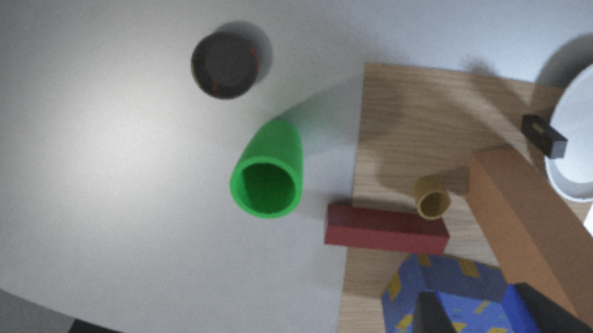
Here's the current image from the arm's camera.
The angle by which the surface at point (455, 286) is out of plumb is 0°.
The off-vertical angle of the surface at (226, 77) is 90°.
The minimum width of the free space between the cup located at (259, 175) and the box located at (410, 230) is 5 cm.
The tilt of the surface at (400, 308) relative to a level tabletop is 89°.
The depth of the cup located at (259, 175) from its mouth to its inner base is 7 cm.
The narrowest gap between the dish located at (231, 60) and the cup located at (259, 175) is 3 cm.
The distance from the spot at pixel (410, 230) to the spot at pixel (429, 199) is 3 cm.
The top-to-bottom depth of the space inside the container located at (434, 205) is 2 cm.
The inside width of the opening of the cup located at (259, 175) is 4 cm.
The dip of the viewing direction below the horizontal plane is 61°.
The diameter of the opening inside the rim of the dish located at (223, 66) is 5 cm.
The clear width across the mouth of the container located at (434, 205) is 3 cm.
